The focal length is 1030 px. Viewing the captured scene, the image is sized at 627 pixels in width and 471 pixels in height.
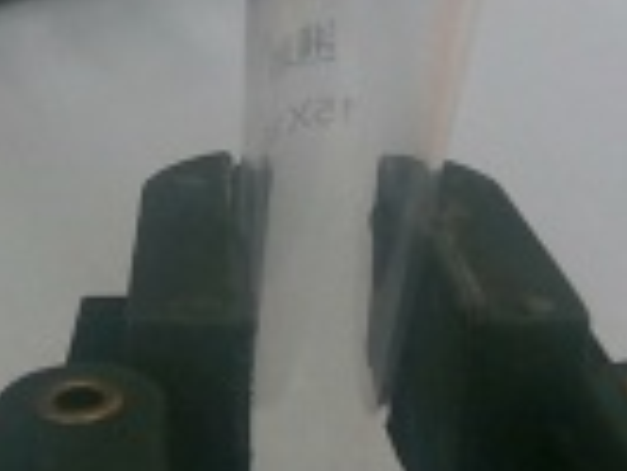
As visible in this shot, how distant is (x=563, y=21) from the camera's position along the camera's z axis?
1.082 feet

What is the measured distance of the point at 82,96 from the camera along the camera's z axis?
0.859ft

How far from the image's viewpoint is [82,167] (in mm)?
246

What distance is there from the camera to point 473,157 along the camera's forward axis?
0.280 metres

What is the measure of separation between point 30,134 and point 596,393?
201 mm

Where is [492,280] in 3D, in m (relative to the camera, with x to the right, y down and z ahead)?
(0.014, 0.003, 0.081)

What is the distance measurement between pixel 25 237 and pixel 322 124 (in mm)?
171

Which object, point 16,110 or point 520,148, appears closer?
point 16,110

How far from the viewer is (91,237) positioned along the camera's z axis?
234mm

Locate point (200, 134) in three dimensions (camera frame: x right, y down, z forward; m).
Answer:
(-0.029, -0.026, 0.263)

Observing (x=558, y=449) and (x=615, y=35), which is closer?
(x=558, y=449)

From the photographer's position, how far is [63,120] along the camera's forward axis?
25.5 cm

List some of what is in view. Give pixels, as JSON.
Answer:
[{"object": "clear glass test tube", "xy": [365, 91]}]

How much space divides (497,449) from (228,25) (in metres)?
0.230

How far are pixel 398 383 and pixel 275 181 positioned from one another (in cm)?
2.4

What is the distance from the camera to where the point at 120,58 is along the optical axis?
0.274 meters

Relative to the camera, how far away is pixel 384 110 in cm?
7.1

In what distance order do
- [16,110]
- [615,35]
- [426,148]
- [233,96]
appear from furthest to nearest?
[615,35] > [233,96] > [16,110] > [426,148]
